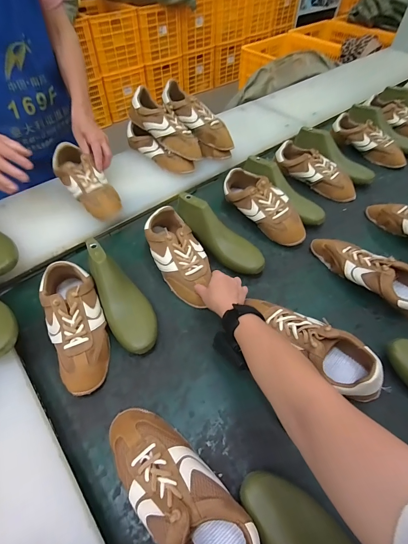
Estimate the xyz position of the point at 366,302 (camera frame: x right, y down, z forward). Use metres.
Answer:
(0.323, 0.061, 0.571)

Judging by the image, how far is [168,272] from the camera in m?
0.579

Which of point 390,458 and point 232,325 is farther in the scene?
point 232,325

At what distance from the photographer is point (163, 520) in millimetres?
319

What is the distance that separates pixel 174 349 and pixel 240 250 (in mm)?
250

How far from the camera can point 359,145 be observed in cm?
88.2

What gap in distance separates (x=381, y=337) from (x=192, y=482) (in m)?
0.428

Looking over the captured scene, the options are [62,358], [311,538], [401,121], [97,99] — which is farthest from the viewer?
[97,99]

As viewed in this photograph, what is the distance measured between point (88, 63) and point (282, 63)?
65.62 inches

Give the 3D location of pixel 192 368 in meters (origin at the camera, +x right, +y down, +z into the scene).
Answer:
(-0.021, 0.167, 0.483)

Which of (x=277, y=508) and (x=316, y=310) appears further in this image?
(x=316, y=310)

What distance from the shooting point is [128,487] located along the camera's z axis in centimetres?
35.1

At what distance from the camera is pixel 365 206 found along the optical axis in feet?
2.490

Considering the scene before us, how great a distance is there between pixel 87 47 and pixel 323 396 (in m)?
2.852

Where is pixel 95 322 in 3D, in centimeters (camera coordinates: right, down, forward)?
(-19.5, 9.2, 49.5)

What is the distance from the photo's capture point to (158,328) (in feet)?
1.748

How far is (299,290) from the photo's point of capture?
598mm

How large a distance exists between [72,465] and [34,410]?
9.7 centimetres

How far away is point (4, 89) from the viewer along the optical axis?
65.3 cm

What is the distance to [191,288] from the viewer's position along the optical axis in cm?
56.0

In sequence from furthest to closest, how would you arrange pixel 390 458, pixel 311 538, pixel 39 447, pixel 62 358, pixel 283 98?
pixel 283 98, pixel 62 358, pixel 39 447, pixel 311 538, pixel 390 458

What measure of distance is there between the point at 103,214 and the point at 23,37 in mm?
429

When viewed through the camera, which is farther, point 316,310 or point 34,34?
point 34,34
